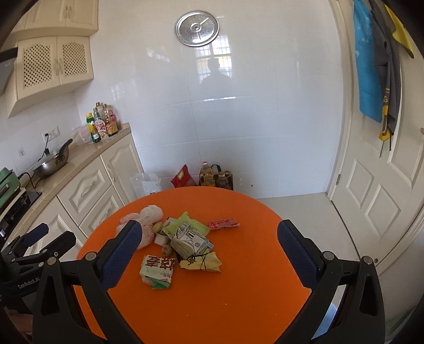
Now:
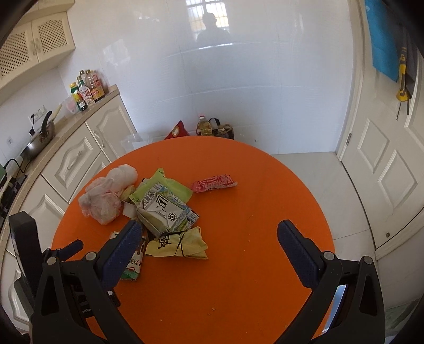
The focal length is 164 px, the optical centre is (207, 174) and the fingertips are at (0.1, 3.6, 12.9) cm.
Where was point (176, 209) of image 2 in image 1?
[200, 240]
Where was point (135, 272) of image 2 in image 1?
[167, 282]
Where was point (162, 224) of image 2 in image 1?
[191, 249]
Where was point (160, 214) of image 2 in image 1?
[188, 242]
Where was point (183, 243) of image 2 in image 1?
[205, 261]
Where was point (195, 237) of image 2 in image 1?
[213, 257]
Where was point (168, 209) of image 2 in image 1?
[194, 240]
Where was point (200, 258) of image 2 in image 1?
[215, 271]
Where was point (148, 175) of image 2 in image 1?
[173, 215]
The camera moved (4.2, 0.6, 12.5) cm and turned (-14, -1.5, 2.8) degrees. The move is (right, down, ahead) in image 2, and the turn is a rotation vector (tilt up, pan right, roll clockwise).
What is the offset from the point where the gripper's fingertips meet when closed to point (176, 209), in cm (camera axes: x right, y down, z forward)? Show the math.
Match in image 1: (200, 240)
Lens distortion: small
With the camera's turn undone = (200, 240) rotated by (14, 1.5, -2.8) degrees = (207, 197)
Parallax in x = 207 − 176 = 31 px
Pixels from centre = 207 − 207 = 0 px
Depth = (focal length × move right − pixels from centre × move ahead) ÷ parallax = (164 × 4.2 − 0 × 12.5) ÷ 31 = (688.8 − 0) ÷ 31 = 688.8 ÷ 31 = 22.2 cm
Right of the camera ≈ -4.3 cm
Down from the camera ≈ 4.9 cm
From the fingertips = (right, down, depth) − fingertips = (-4.3, 4.9, 22.2) − (0.1, 3.6, 12.9) = (-4.4, 1.3, 9.3) cm
Would closing now pinch that exact spot? no
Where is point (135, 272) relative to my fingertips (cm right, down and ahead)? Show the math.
Match in image 1: (167, 282)
Lens distortion: too large to triangulate
Estimated depth ≈ 18.5 cm
Right of the camera ≈ -10.3 cm
Down from the camera ≈ 13.9 cm
From the fingertips = (right, down, depth) − fingertips = (-10.3, 13.9, 18.5) − (0.1, 3.6, 12.9) = (-10.4, 10.3, 5.6) cm
Would closing now pinch that exact spot? no
